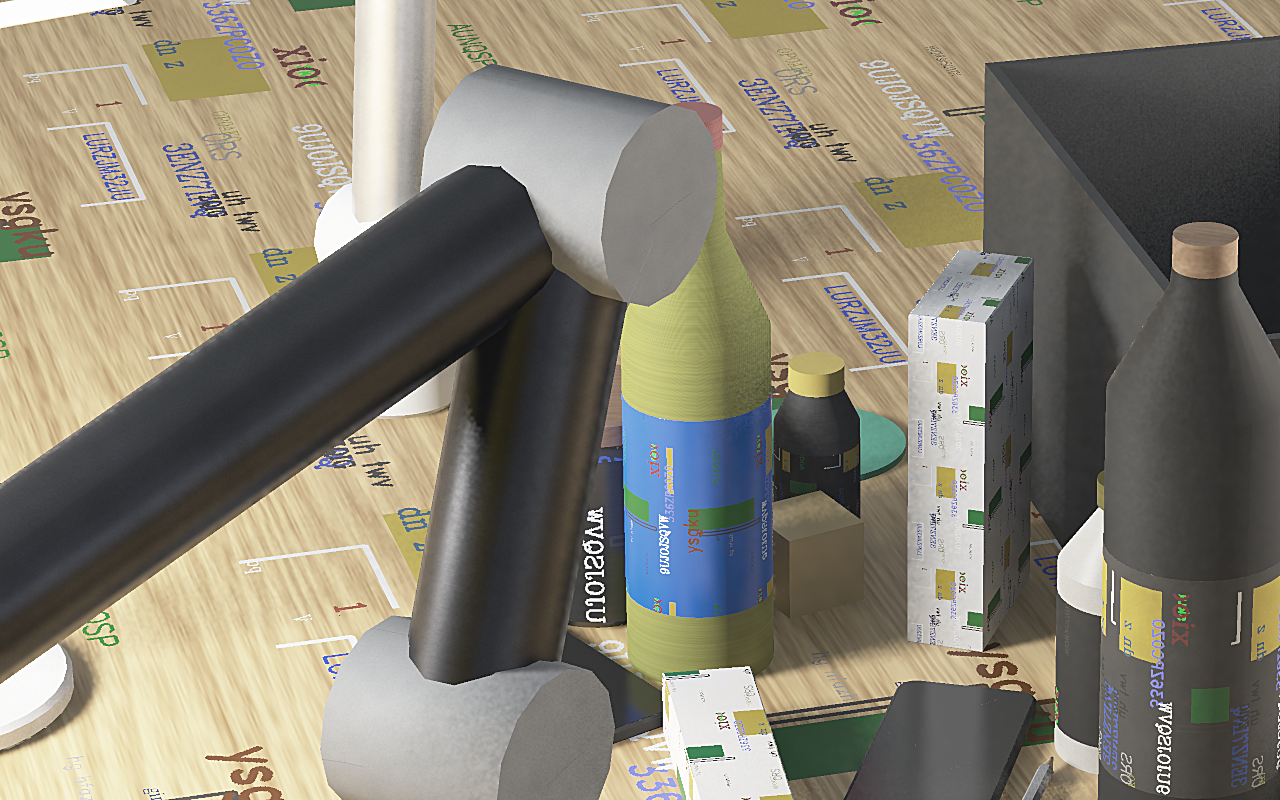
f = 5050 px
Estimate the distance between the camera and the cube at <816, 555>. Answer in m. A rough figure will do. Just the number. 2.7
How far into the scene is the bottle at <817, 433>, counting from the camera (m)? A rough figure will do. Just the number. 2.7
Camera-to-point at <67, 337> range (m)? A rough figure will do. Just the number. 3.0
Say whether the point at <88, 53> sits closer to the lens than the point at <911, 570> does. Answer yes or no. no
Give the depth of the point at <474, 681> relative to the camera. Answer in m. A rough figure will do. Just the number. 2.2
